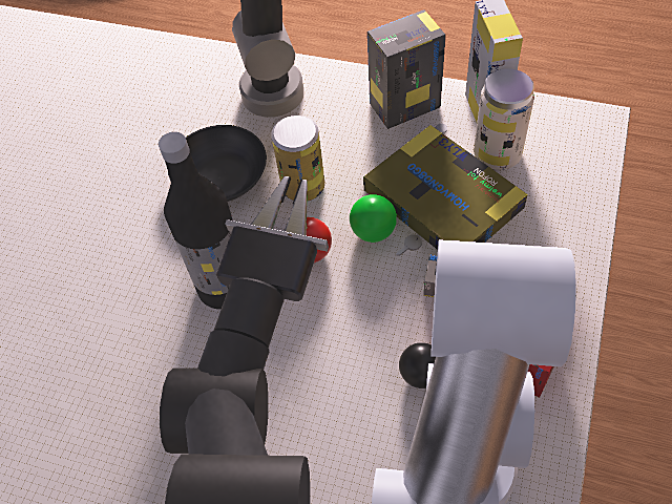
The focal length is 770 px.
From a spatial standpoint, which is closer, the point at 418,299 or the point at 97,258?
the point at 418,299

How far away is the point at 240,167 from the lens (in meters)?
1.19

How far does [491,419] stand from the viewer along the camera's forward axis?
0.59 meters

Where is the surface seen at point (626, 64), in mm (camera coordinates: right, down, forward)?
(885, -571, 2350)

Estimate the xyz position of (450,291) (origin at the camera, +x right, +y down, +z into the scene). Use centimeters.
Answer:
(8.4, 2.9, 56.5)

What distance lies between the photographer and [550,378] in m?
0.97

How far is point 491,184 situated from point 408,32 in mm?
251

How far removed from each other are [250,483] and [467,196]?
2.223 feet

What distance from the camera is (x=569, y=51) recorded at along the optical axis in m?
2.40

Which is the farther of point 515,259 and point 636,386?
point 636,386

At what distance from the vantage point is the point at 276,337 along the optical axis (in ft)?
3.37

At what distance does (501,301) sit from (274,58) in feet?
2.32

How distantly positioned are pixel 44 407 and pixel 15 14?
31.62 inches

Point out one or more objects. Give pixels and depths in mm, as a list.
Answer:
- bottle [195,218]: 890 mm
- box [405,68]: 1124 mm
- key [411,244]: 1089 mm
- ball [373,218]: 1048 mm

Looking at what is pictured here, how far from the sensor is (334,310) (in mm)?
1043

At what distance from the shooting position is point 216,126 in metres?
1.19

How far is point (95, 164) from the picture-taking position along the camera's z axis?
3.979 feet

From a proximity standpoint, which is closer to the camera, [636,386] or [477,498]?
[477,498]
